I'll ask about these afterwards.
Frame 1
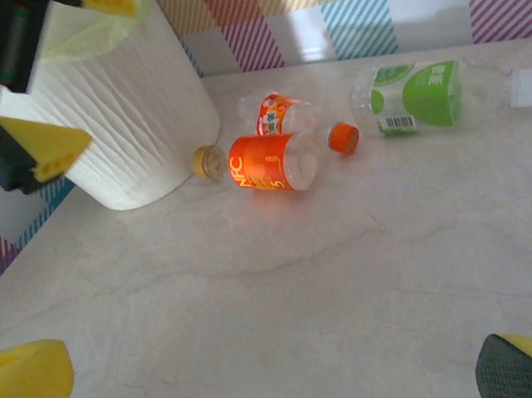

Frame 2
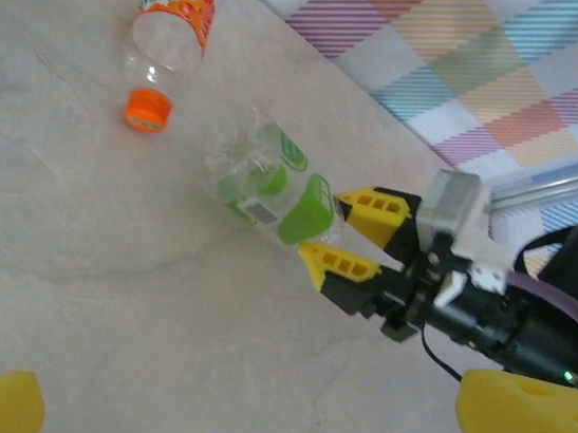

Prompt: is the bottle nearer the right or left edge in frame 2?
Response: Left.

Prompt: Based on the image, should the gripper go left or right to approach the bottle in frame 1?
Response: Right.

